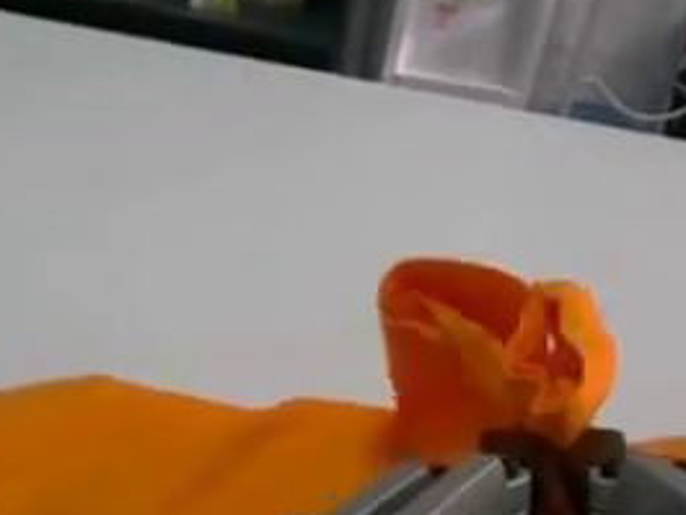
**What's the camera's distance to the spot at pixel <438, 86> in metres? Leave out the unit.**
1.59

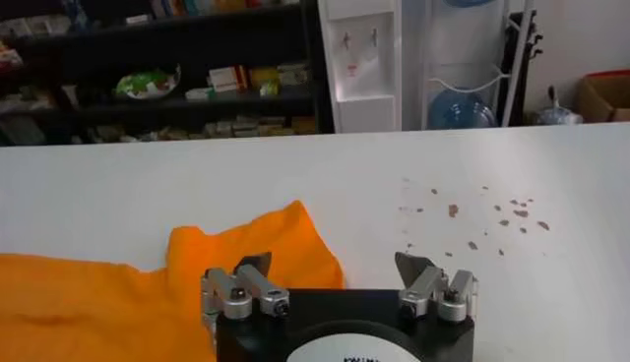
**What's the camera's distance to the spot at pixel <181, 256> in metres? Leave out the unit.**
0.30

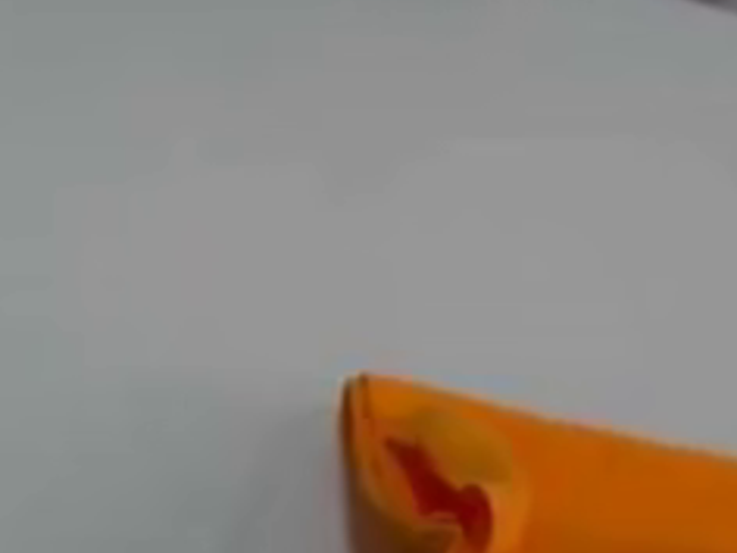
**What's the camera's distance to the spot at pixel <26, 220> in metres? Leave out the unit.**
0.32

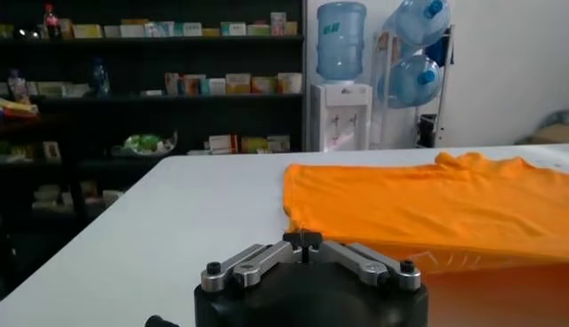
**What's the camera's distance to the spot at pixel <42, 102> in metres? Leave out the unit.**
1.59

